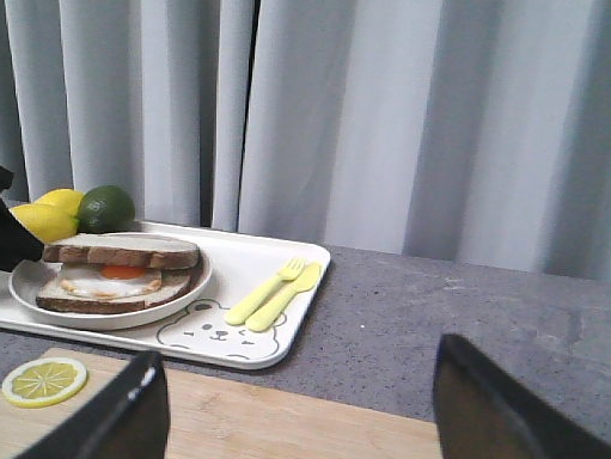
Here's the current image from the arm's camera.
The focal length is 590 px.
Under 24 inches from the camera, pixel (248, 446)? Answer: yes
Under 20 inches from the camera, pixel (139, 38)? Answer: no
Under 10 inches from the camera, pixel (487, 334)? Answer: no
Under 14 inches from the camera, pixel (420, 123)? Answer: no
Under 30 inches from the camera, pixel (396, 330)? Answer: yes
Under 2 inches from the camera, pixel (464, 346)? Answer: no
